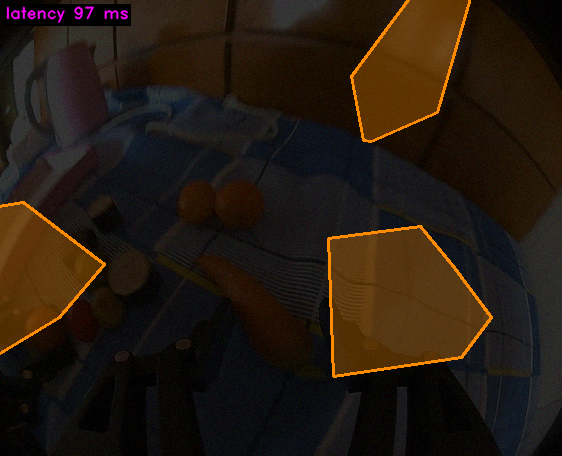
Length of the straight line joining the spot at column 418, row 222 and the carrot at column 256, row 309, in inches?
8.3 inches
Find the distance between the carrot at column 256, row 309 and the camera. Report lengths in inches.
4.7 inches
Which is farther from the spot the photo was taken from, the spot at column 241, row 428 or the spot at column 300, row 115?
the spot at column 300, row 115
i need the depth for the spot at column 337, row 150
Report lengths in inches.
10.5 inches
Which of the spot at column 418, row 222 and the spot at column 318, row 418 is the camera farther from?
the spot at column 418, row 222
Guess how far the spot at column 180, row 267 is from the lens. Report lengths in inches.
6.0 inches
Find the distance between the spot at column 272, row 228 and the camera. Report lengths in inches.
7.2 inches
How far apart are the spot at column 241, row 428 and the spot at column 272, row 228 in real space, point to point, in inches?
6.0 inches
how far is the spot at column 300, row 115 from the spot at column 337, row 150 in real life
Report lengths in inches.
5.2 inches
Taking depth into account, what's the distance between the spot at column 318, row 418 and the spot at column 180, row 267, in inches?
5.6 inches
